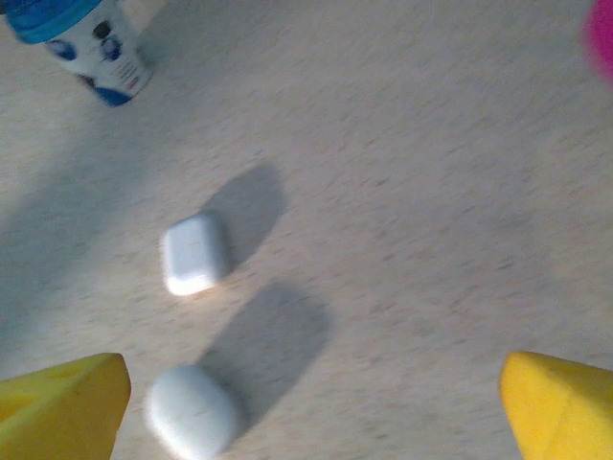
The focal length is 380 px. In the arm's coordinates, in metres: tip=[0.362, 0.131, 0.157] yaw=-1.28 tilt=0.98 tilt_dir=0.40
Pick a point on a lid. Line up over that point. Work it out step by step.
Lid: pixel (36, 21)
Spot straight below the gripper: (354, 413)
Offset right in the picture ≈ -0.230 m
Offset up in the picture ≈ 0.284 m
Picture right, in the arm's axes = (cos(yaw), sin(yaw)) = (cos(-1.28), sin(-1.28)) = (0.287, -0.958)
Picture up, in the arm's axes = (-sin(yaw), cos(yaw)) = (0.958, 0.287)
Move = offset right × picture right + offset up × picture up = -0.230 × (0.287, -0.958) + 0.284 × (0.958, 0.287) = (0.206, 0.302) m
New position = tip + move = (0.362, 0.131) + (0.206, 0.302) = (0.568, 0.433) m
Length of the move = √(0.206² + 0.302²) = 0.366 m
Lined up already (within 0.02 m)? 0.366 ≥ 0.02, so no
